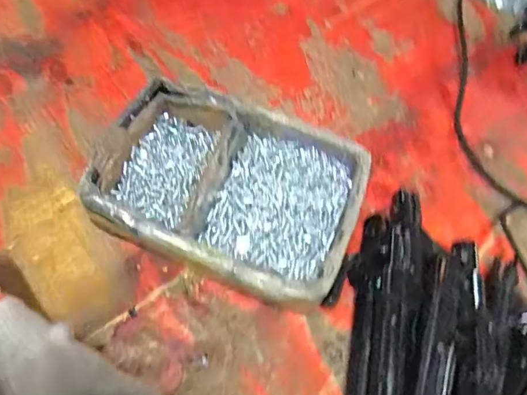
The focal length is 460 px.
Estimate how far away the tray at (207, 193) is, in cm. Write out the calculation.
Edge pixels: (104, 134), (351, 240)
Real size ≈ 27.4 cm
Apparent size = √((351 − 104)² + (240 − 134)²) = 269 px
Distance = focal length × real size / apparent size = 460 × 27.4 / 269 = 46.9 cm
